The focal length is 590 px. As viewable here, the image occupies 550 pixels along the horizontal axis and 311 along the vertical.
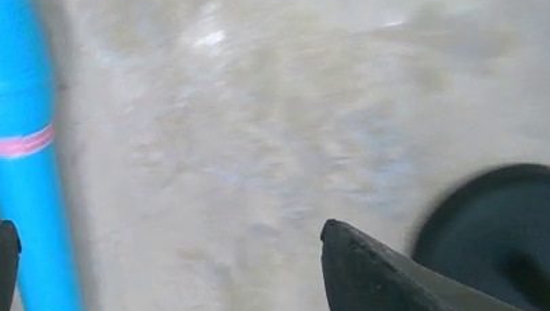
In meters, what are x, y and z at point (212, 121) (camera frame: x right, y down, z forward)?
(-0.033, -0.017, 0.301)

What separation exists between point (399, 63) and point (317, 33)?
0.155ft

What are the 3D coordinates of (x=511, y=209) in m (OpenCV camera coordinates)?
(0.129, 0.030, 0.353)

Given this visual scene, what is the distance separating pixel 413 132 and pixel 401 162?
1.8 centimetres

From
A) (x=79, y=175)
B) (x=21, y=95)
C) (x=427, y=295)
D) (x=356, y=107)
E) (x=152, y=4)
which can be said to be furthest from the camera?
(x=356, y=107)

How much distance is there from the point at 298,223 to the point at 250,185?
3.9 centimetres

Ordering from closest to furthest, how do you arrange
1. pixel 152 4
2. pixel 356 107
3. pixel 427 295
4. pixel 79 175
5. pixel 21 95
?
pixel 427 295 < pixel 21 95 < pixel 152 4 < pixel 79 175 < pixel 356 107

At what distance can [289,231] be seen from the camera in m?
0.34

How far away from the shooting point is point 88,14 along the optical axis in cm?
26.2

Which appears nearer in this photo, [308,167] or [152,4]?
[152,4]

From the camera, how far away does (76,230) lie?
310 mm

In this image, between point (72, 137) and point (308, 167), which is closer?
point (72, 137)

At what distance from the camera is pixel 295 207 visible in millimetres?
336

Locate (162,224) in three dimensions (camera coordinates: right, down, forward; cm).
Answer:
(-6.3, 3.8, 32.1)

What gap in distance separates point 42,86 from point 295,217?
0.529 ft

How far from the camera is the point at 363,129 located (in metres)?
0.32

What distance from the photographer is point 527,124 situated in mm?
346

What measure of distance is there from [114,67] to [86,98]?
0.84 inches

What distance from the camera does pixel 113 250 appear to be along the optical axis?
32.1 centimetres

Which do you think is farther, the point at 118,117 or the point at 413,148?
the point at 413,148

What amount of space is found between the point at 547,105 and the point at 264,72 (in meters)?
0.16

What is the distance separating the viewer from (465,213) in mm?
348

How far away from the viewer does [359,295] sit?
0.418 ft
